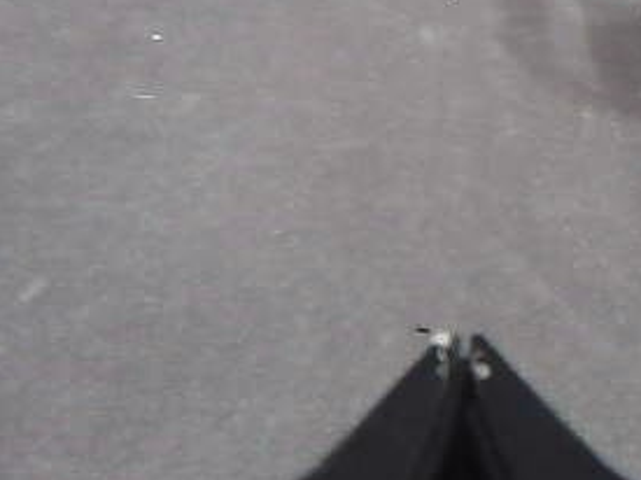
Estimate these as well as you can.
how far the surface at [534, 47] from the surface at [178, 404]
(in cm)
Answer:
24.3 cm
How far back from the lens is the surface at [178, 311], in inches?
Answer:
About 12.5 in from the camera.
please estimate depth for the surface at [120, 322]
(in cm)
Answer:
Close to 31.3 cm.
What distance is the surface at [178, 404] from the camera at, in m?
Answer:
Around 0.289 m.
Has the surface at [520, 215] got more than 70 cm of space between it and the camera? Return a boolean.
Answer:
False
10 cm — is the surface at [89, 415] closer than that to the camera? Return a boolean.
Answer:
False
